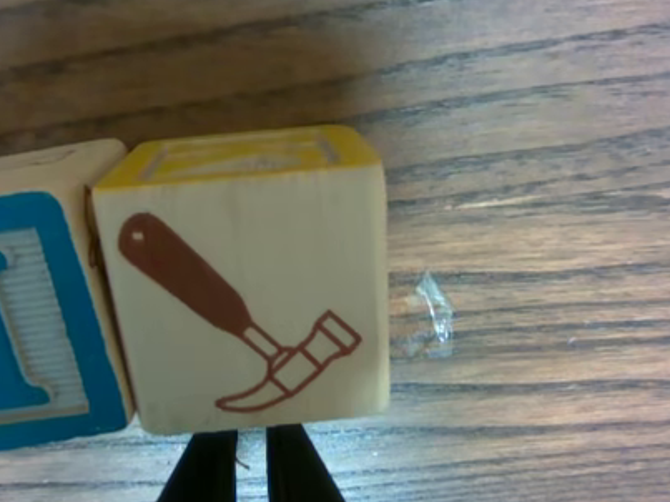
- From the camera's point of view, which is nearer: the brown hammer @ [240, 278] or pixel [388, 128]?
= brown hammer @ [240, 278]
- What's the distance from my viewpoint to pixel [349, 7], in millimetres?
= 76
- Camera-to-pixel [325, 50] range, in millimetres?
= 78
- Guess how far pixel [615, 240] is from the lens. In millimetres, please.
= 96
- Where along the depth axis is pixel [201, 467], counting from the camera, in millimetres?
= 71
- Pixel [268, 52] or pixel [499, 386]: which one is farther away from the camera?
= pixel [499, 386]
